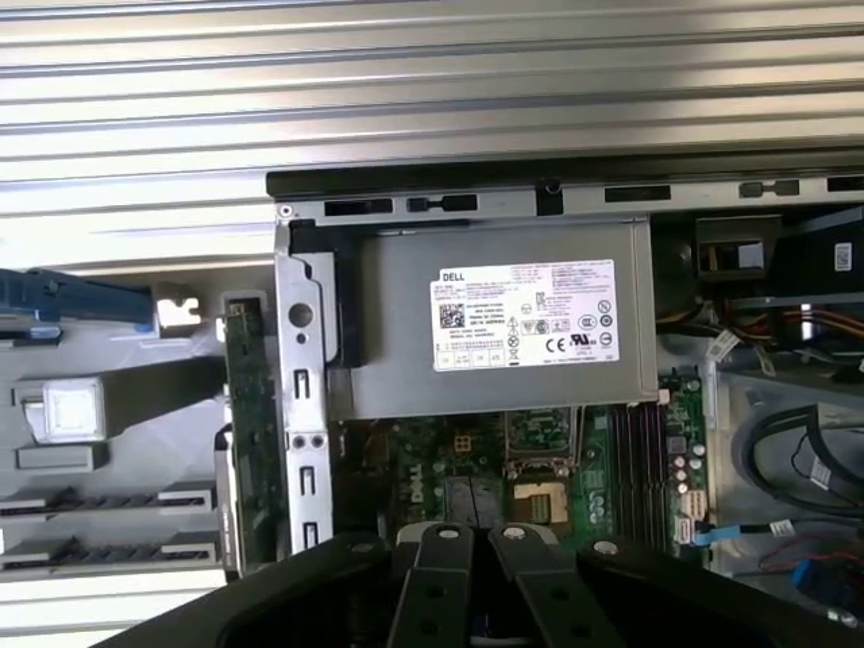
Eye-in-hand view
The physical width of the power supply comes out to 76 millimetres.
Between the green card and the power supply, the one that lies farther from the camera is the green card.
The overall length of the power supply works out to 121 millimetres.
